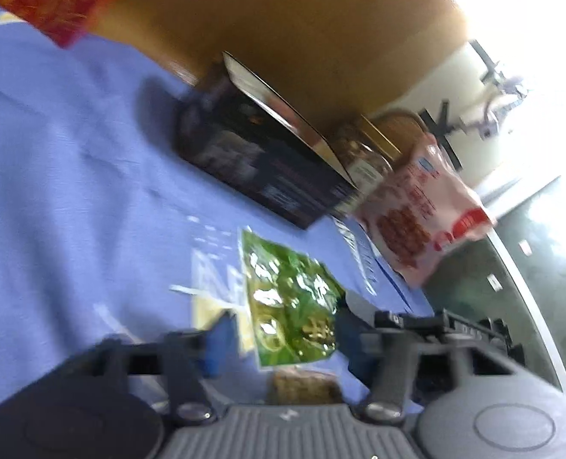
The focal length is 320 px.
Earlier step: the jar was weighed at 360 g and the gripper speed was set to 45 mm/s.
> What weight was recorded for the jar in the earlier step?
360 g
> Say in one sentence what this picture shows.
A gripper is at a shiny green packet above a blue-covered table, with a dark open box, a jar and a pink bag further back.
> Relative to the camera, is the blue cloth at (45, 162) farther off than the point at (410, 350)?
yes
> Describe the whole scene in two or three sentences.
A tilted camera view looks across a table covered in blue cloth with some white markings. Blurry dark gripper fingers are in front, near a shiny green packet, and another black device is to the right. A dark open box, a jar with a yellowish lid and a pink bag stand toward the back.
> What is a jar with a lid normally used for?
Storing food or small items
